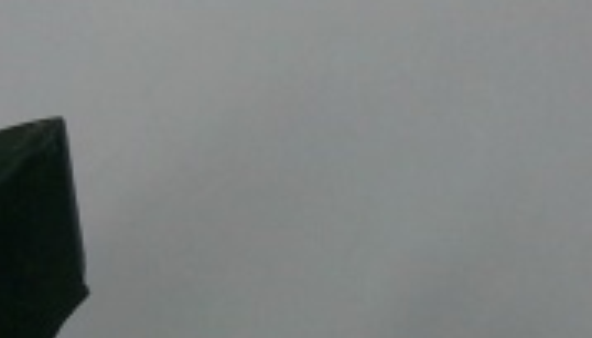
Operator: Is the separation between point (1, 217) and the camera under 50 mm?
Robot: No.
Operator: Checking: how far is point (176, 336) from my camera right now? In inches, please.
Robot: 7.9 in.
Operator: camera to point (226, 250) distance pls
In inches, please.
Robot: 8.5 in.
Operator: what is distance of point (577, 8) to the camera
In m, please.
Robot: 0.259 m.
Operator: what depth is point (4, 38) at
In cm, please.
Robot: 28.1 cm.
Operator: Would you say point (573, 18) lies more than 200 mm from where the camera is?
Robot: Yes.
